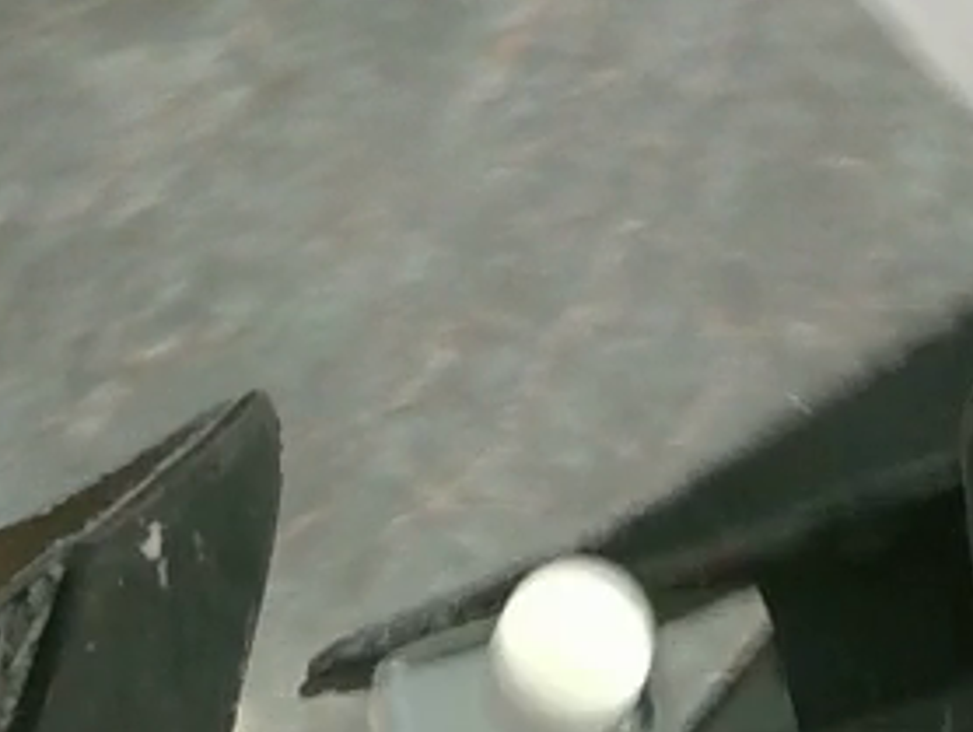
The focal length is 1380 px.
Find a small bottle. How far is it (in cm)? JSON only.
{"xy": [533, 705], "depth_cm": 13.7}
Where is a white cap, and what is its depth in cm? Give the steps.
Location: (572, 635)
Edges: (511, 710), (634, 587)
Size in pixels = sqrt((634 - 511)^2 + (710 - 587)^2) = 174 px
Real size: about 1.7 cm
Depth = focal length * real size / size in pixels = 1380 * 1.7 / 174 = 13.5 cm
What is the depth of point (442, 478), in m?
0.553
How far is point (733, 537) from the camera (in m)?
0.180
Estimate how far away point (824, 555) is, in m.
0.210
